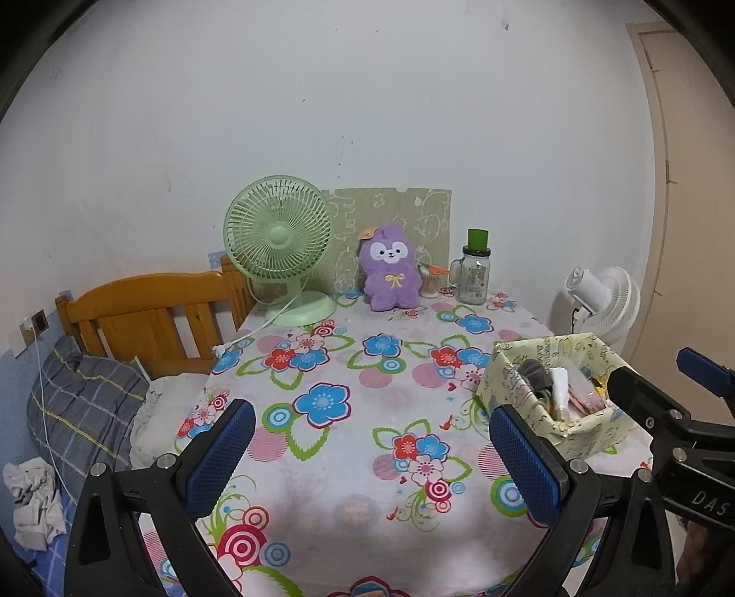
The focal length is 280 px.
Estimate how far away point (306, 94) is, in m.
0.539
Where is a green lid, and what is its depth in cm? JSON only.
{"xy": [477, 239], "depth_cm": 62.6}
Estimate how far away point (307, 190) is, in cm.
47.8
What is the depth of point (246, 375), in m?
0.450
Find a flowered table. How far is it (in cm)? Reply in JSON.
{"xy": [359, 459], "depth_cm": 30.7}
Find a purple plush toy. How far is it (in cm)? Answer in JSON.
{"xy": [391, 271], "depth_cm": 65.2}
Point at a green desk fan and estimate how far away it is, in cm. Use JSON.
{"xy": [280, 248], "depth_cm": 49.4}
